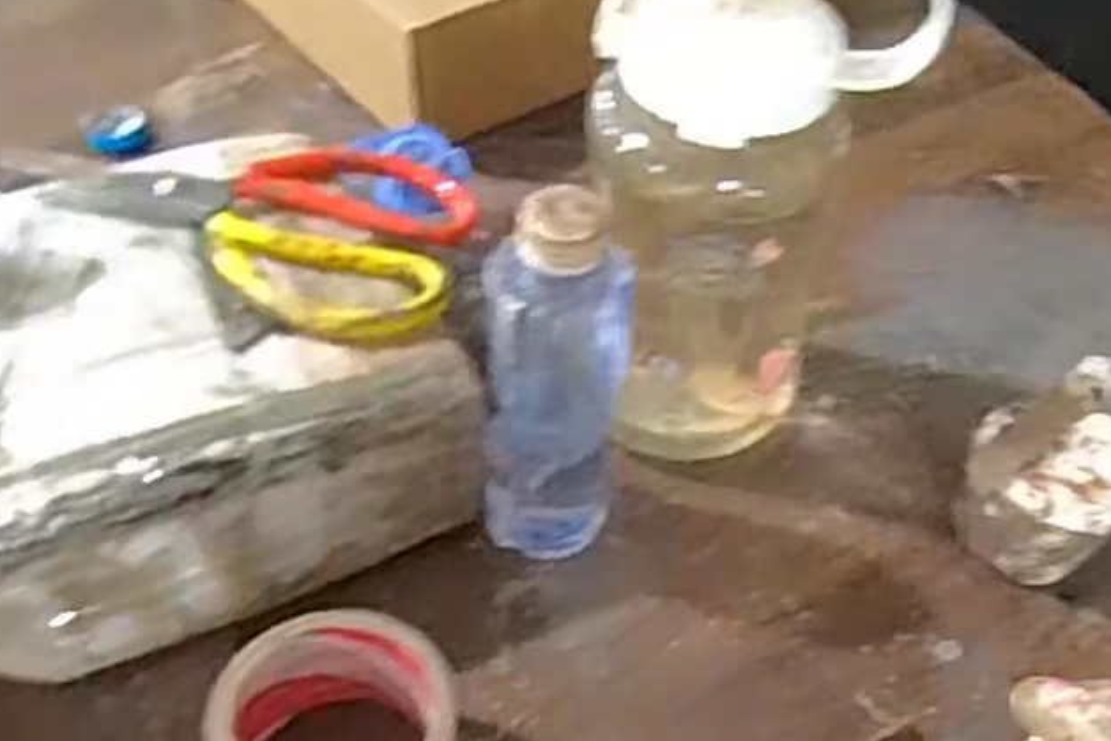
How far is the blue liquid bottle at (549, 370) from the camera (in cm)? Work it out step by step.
Edges: (558, 183), (556, 560)
Real span ≈ 15.7 cm
Apparent span = sqrt((558 - 556)^2 + (560 - 183)^2) = 377 px
Focal length ≈ 1290 px
Distance = focal length * real span / apparent span = 1290 * 15.7 / 377 = 53.7 cm
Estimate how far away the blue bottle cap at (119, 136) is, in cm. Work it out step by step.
Edges: (83, 133), (154, 133)
Real span ≈ 4.2 cm
Apparent span = 154 - 83 = 71 px
Distance = focal length * real span / apparent span = 1290 * 4.2 / 71 = 76.3 cm
